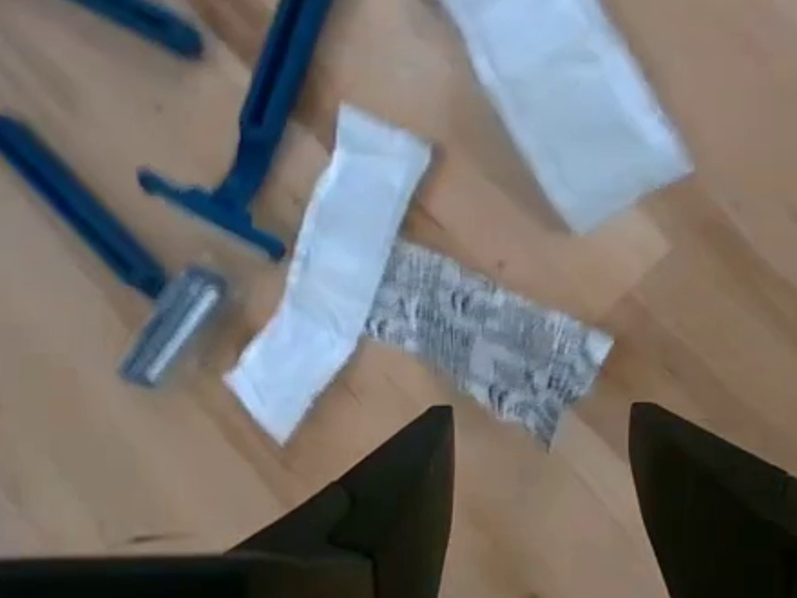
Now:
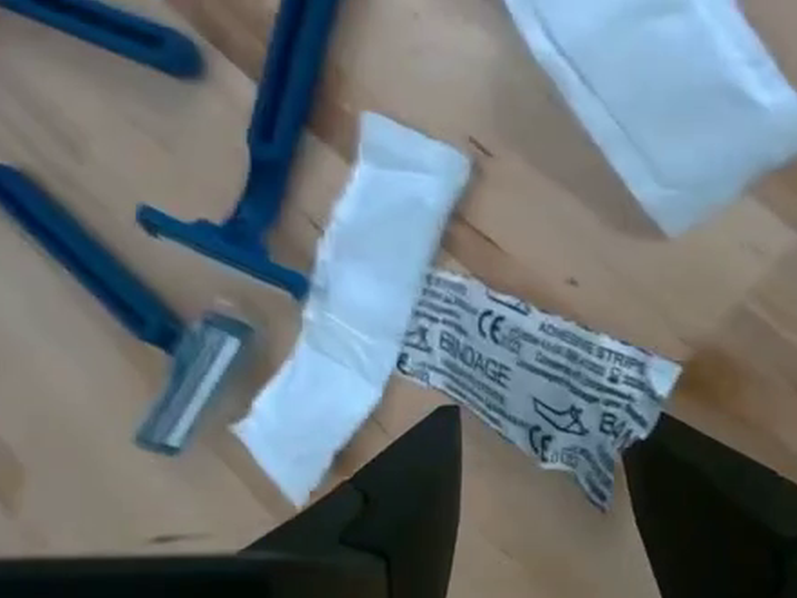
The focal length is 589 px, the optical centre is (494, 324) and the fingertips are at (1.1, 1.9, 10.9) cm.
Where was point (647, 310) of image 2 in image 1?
[560, 292]
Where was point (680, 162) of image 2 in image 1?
[587, 177]
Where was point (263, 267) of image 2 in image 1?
[247, 232]
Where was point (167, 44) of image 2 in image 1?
[171, 27]
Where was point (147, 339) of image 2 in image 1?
[133, 284]
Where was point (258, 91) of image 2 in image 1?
[252, 78]
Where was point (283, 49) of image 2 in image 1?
[279, 43]
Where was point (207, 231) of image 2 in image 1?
[199, 196]
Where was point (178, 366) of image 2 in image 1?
[160, 309]
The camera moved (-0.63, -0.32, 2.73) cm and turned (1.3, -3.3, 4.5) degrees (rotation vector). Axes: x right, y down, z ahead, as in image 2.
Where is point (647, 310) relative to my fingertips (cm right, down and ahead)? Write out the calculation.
Match in image 1: (560, 292)
Lens distortion: small
Corrected for the turn = (560, 292) rotated by (-1.3, 3.3, -4.5) degrees = (592, 299)
Parallax in x = 592 − 647 = -55 px
Pixels from centre = 592 − 494 = 98 px
Depth = (focal length × move right − pixels from centre × move ahead) ÷ parallax = (589 × (-0.63) − 98 × 2.73) ÷ (-55) = (-371.07 − 267.54) ÷ (-55) = -638.61 ÷ (-55) = 11.6 cm
Right of the camera = (x − centre x) × depth ÷ focal length = (647 − 494) × 11.6 ÷ 589 = 3.0 cm
Down from the camera = (y − centre y) × depth ÷ focal length = (310 − 324) × 11.6 ÷ 589 = -0.3 cm
From the fingertips = (right, down, depth) − fingertips = (3.0, -0.3, 11.6) − (1.1, 1.9, 10.9) = (1.9, -2.2, 0.7) cm
Would the fingertips close on that exact spot? maybe
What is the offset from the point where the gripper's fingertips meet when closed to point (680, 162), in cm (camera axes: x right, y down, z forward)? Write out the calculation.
Match in image 1: (587, 177)
Lens distortion: small
Corrected for the turn = (587, 177) rotated by (-1.3, 3.3, -4.5) degrees = (610, 181)
Parallax in x = 610 − 680 = -70 px
Pixels from centre = 610 − 494 = 116 px
Depth = (focal length × move right − pixels from centre × move ahead) ÷ parallax = (589 × (-0.63) − 116 × 2.73) ÷ (-70) = (-371.07 − 316.68) ÷ (-70) = -687.75 ÷ (-70) = 9.8 cm
Right of the camera = (x − centre x) × depth ÷ focal length = (680 − 494) × 9.8 ÷ 589 = 3.1 cm
Down from the camera = (y − centre y) × depth ÷ focal length = (162 − 324) × 9.8 ÷ 589 = -2.7 cm
From the fingertips = (right, down, depth) − fingertips = (3.1, -2.7, 9.8) − (1.1, 1.9, 10.9) = (2.0, -4.6, -1.1) cm
Would the fingertips close on that exact spot? no
